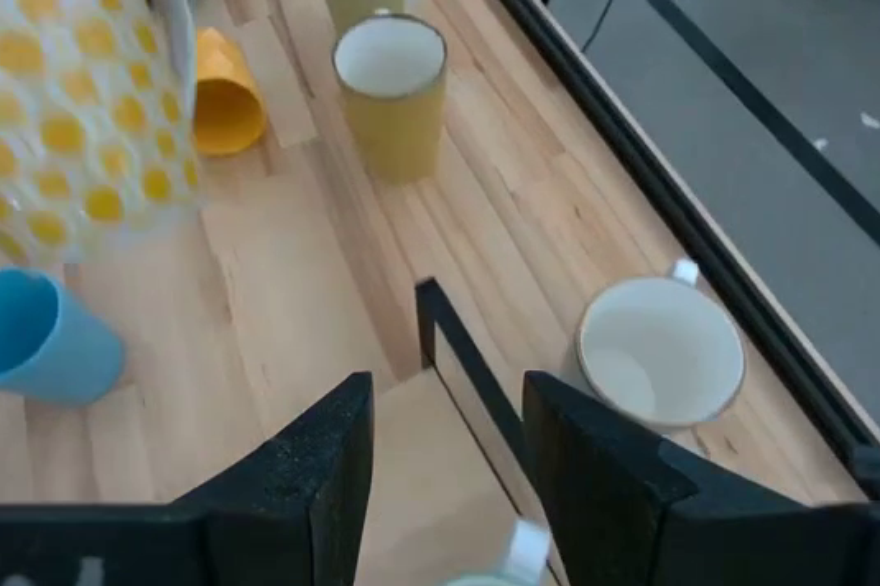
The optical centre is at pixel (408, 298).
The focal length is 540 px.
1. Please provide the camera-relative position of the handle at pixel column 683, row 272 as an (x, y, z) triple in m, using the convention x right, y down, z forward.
(0.184, -0.020, 0.350)
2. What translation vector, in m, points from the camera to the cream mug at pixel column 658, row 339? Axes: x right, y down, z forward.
(0.152, 0.022, 0.318)
